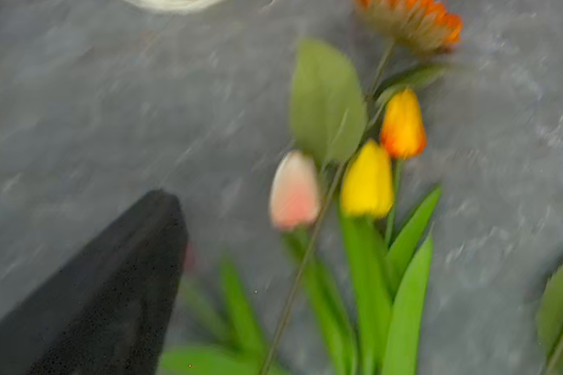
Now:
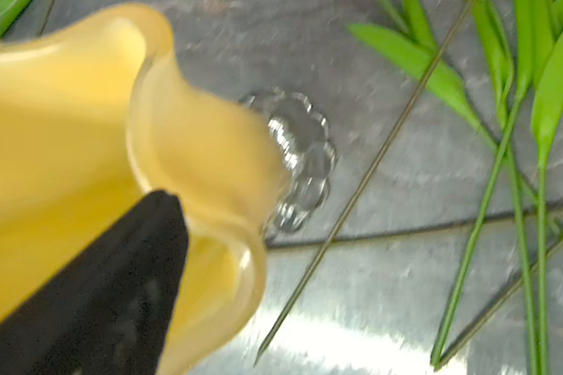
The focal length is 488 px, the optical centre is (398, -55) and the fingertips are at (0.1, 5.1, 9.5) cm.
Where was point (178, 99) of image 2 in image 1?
out of view
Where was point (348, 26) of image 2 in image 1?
[154, 357]
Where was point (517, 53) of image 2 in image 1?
[359, 327]
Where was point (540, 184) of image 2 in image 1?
out of view
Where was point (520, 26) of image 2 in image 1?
[358, 290]
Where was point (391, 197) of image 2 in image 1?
out of view
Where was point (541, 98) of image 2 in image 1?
out of view
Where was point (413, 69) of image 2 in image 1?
out of view
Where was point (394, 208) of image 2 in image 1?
out of view
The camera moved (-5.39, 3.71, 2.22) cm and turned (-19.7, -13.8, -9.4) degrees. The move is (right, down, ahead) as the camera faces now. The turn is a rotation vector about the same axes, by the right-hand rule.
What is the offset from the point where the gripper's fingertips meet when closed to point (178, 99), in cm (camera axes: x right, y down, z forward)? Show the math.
Match in image 1: out of view, so can't triangulate
Depth by eye: about 14.8 cm
Right of the camera: about -6.7 cm
Down from the camera: about 4.4 cm
Offset = (right, down, depth) - fingertips = (-6.7, 4.4, 14.8) - (0.1, 5.1, 9.5) = (-6.8, -0.7, 5.3) cm
Between the fingers? no
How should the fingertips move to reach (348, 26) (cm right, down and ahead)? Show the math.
Match in image 1: (154, 357)
Lens distortion: small
Without the rotation = (154, 357) rotated by (19.7, 13.8, 9.4) degrees = (280, 83)
Shift in x = 280 - 348 = -68 px
Pixels from centre = 280 - 398 = -118 px
Depth = (focal length * move right - pixels from centre * move ahead) / shift = (488 * (-5.39) - (-118) * 2.22) / (-68) = (-2630.32 - (-261.96)) / (-68) = -2368.36 / (-68) = 34.8 cm
Right of the camera: about -3.6 cm
Down from the camera: about 5.4 cm
Offset = (right, down, depth) - fingertips = (-3.6, 5.4, 34.8) - (0.1, 5.1, 9.5) = (-3.7, 0.3, 25.3) cm
Between the fingers? no
